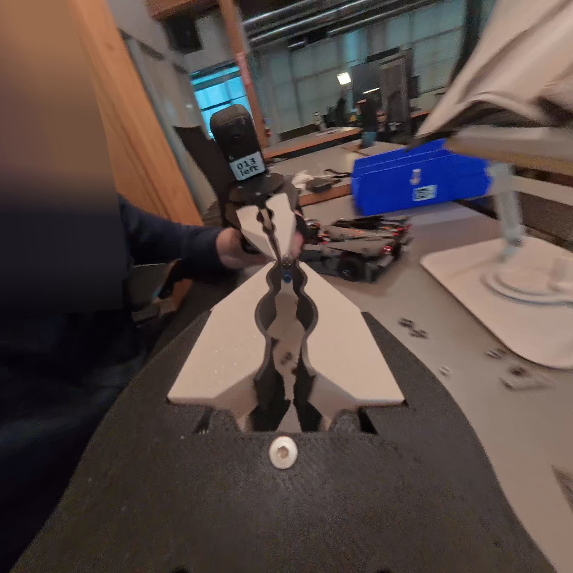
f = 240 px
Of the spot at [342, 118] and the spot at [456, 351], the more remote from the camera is the spot at [342, 118].
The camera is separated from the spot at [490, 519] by 44 millimeters.
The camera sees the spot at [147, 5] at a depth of 3586 millimeters.
